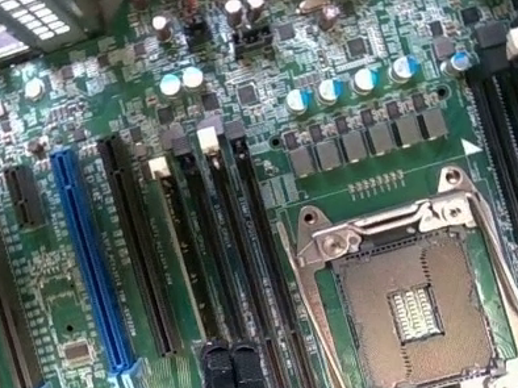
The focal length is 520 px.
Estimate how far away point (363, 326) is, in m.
0.20
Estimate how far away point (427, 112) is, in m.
0.19
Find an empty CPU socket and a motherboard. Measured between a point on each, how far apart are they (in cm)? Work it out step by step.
Empty CPU socket: pixel (416, 316), depth ≈ 20.0 cm
Motherboard: pixel (268, 133), depth ≈ 20.6 cm
Gap across the image ≈ 9.1 cm
Depth gap = 20.6 − 20.0 = 0.6 cm
Total distance = √(gap across the image² + depth gap²) = √(9.1² + 0.6²) = 9.1 cm
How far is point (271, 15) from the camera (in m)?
0.21
